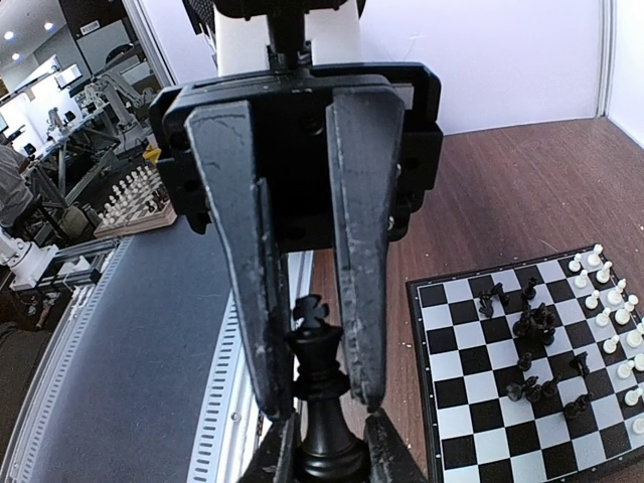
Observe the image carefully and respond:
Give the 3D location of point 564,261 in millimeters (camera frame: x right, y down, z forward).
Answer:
(305, 29, 367)

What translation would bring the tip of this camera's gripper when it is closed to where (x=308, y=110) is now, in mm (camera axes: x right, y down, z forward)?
(-7, -92, 2)

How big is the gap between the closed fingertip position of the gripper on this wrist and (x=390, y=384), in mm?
284

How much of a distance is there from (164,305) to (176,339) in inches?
3.43

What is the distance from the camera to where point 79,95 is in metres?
3.003

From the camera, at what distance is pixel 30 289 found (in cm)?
66.5

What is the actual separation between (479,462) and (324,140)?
1.012 ft

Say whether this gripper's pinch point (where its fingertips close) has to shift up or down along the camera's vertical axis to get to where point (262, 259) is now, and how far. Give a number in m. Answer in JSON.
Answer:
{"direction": "up", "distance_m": 0.050}

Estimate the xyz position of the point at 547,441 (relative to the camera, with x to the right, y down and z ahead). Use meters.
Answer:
(0.207, 0.189, 0.234)

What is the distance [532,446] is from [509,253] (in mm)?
262

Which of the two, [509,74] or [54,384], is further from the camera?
[509,74]

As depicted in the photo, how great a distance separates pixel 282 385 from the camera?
0.201 feet

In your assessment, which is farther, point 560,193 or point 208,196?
point 560,193

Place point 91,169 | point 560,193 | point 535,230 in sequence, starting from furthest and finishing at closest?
1. point 91,169
2. point 560,193
3. point 535,230

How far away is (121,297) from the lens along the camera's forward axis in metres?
0.575

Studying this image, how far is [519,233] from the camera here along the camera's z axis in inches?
17.36

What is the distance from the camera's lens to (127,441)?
352 mm

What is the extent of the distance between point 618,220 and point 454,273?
0.294m

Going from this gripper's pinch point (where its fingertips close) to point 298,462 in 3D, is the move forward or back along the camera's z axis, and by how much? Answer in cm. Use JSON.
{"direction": "back", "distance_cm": 2.2}

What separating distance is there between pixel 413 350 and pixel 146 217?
0.633 metres

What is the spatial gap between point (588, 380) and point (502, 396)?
3.83 inches

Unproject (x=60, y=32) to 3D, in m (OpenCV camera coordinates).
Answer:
(-2.893, -2.243, 2.449)

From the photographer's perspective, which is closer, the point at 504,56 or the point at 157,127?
the point at 157,127

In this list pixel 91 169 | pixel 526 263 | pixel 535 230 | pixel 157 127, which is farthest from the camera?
pixel 91 169

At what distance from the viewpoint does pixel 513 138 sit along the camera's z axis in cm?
61.5

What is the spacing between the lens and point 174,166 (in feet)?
0.371

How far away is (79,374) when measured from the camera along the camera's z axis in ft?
1.492
